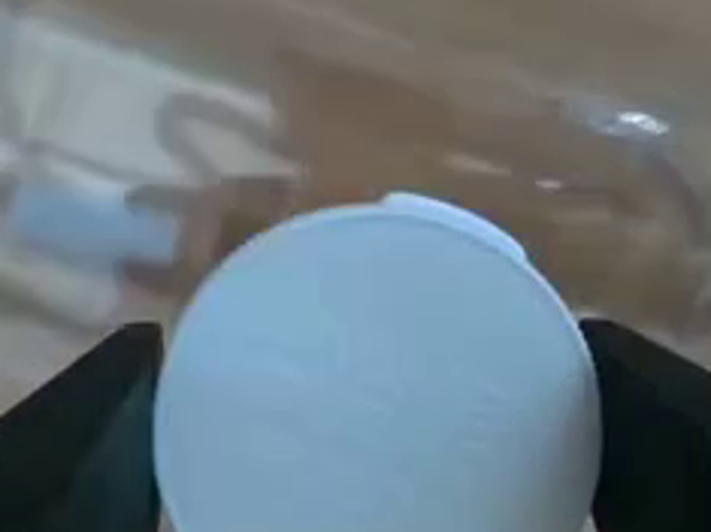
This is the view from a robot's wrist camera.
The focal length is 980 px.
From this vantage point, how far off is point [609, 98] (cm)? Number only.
17.6
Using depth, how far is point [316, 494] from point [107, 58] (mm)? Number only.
108
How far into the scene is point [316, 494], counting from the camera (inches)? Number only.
3.8
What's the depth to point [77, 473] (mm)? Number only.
73
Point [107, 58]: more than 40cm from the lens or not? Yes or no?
no
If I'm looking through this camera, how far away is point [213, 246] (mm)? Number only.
181
